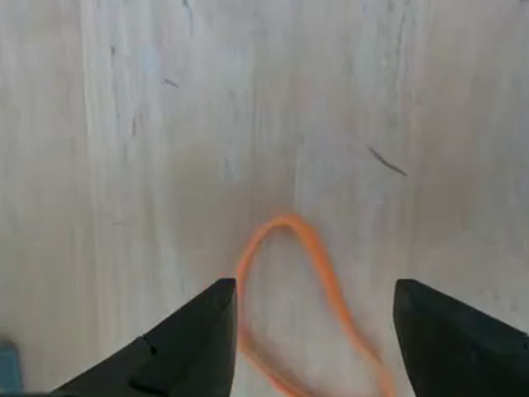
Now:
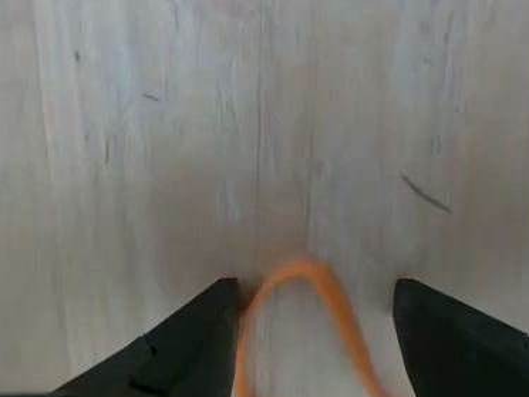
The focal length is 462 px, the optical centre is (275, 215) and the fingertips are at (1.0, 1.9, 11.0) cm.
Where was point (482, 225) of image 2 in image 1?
[433, 187]
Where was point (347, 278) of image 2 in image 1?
[326, 230]
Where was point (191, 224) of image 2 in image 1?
[200, 186]
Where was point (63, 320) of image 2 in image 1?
[93, 267]
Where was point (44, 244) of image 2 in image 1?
[81, 204]
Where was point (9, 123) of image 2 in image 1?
[57, 104]
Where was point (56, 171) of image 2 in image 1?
[93, 144]
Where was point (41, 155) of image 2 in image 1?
[82, 131]
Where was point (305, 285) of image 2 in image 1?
[292, 236]
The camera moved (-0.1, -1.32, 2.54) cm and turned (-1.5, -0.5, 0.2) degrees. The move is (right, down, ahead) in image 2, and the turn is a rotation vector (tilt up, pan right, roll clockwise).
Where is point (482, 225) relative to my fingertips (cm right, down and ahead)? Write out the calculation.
Match in image 1: (433, 187)
Lens distortion: small
Corrected for the turn = (433, 187) rotated by (1.5, 0.5, -0.2) degrees = (438, 174)
Disparity in y = 174 - 225 = -51 px
Pixels from centre = 174 - 215 = -41 px
Depth = (focal length · move down - pixels from centre · move ahead) / disparity = (462 · (-1.32) - (-41) · 2.54) / (-51) = (-609.84 - (-104.14)) / (-51) = -505.7 / (-51) = 9.9 cm
Right of the camera = (x - centre x) · depth / focal length = (482 - 275) · 9.9 / 462 = 4.4 cm
Down from the camera = (y - centre y) · depth / focal length = (225 - 215) · 9.9 / 462 = 0.2 cm
From the fingertips = (right, down, depth) - fingertips = (4.4, 0.2, 9.9) - (1.0, 1.9, 11.0) = (3.4, -1.7, -1.1) cm
Between the fingers? no
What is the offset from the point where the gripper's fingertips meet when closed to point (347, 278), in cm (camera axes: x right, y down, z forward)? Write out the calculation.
Match in image 1: (326, 230)
Lens distortion: small
Corrected for the turn = (326, 230) rotated by (1.5, 0.5, -0.2) degrees = (330, 218)
Disparity in y = 218 - 278 = -60 px
Pixels from centre = 218 - 215 = 3 px
Depth = (focal length · move down - pixels from centre · move ahead) / disparity = (462 · (-1.32) - 3 · 2.54) / (-60) = (-609.84 - 7.62) / (-60) = -617.46 / (-60) = 10.3 cm
Right of the camera = (x - centre x) · depth / focal length = (347 - 275) · 10.3 / 462 = 1.6 cm
Down from the camera = (y - centre y) · depth / focal length = (278 - 215) · 10.3 / 462 = 1.4 cm
From the fingertips = (right, down, depth) - fingertips = (1.6, 1.4, 10.3) - (1.0, 1.9, 11.0) = (0.6, -0.5, -0.7) cm
Between the fingers? yes
